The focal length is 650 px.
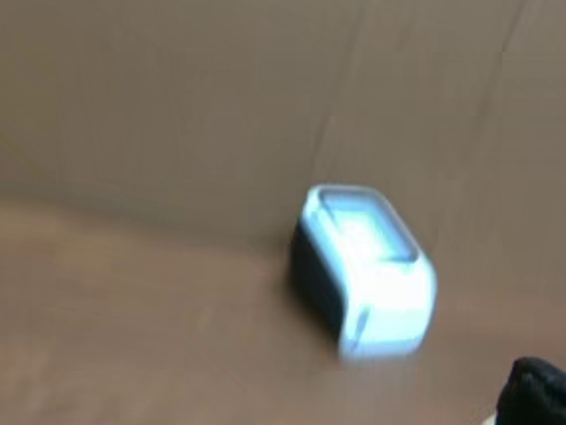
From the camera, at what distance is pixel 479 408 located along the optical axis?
1.701 ft

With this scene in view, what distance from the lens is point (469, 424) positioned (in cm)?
49.5

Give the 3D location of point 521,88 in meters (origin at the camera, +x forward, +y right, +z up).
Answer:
(0.647, 0.223, 0.119)

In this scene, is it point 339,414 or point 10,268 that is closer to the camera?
point 339,414

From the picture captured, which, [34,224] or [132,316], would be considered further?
[34,224]

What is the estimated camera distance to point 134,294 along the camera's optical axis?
52.7cm

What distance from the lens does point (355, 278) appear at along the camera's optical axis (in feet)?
1.726

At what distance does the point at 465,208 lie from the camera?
0.690 m

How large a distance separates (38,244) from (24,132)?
0.118 m

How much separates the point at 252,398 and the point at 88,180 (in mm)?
291

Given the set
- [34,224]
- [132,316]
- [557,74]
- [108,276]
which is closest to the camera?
[132,316]

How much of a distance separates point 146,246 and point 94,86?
16.0 cm

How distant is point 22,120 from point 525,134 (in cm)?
48.9

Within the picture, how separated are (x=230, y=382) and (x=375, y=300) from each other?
0.445 feet

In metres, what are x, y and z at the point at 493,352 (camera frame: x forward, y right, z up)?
(0.608, 0.179, -0.120)

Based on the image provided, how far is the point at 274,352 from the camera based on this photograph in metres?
0.509

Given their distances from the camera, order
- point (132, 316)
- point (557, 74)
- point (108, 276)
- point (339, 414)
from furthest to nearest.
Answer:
point (557, 74) > point (108, 276) > point (132, 316) > point (339, 414)

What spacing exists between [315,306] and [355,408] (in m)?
0.112

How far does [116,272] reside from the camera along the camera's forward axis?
1.816 ft

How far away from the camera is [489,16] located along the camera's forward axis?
614 mm

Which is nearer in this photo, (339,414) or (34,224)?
(339,414)

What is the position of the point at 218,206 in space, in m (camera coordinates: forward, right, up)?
(0.655, -0.067, 0.007)

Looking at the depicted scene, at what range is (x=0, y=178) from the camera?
61.4 cm
